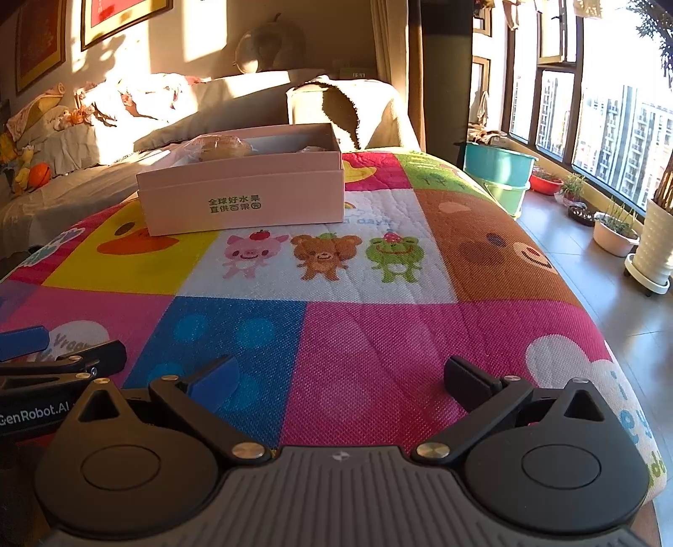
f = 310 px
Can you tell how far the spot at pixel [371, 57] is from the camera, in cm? 111.7cm
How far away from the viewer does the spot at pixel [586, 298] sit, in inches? 41.5in
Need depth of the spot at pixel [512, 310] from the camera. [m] 0.180m
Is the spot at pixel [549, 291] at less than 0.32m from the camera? yes
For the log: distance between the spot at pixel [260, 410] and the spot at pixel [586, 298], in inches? 56.6in
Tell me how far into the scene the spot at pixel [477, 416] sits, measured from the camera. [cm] 6.7cm
